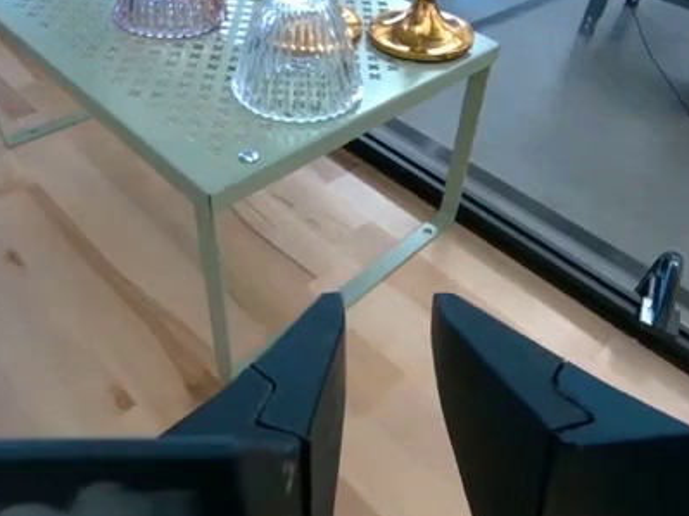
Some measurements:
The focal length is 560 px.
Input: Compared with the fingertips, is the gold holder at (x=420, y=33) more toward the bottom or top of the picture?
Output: Top
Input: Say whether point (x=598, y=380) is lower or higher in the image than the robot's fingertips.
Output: Lower
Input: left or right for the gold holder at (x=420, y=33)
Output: Right
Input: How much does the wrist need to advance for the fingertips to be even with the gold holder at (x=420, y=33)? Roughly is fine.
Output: 26 cm
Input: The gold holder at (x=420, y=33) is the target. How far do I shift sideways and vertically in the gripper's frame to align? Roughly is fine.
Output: Right by 3 cm and up by 5 cm
